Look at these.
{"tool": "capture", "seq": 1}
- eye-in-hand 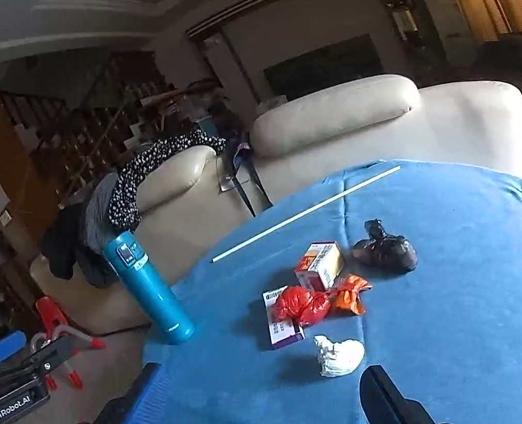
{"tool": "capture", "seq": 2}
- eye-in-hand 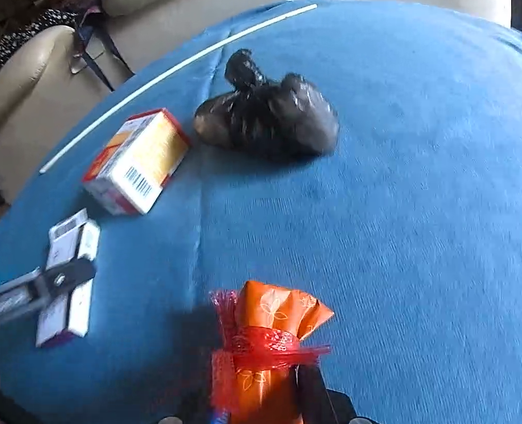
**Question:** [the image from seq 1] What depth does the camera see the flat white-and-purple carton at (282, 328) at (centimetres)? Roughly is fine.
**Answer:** 43cm

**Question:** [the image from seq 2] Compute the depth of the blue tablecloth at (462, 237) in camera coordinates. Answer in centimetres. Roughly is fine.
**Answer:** 14cm

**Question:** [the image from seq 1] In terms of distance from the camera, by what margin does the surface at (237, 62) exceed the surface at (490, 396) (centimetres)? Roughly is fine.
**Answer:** 438cm

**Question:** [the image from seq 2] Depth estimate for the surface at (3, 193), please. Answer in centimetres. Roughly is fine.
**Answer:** 88cm

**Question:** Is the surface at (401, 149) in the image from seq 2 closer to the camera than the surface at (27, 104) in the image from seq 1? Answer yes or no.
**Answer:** Yes

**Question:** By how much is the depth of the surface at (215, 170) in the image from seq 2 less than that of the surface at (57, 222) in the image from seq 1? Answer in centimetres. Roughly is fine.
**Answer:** 113cm

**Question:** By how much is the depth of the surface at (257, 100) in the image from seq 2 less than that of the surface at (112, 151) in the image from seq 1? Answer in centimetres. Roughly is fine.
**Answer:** 308cm

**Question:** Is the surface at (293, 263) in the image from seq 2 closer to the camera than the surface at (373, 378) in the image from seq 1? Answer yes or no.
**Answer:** No

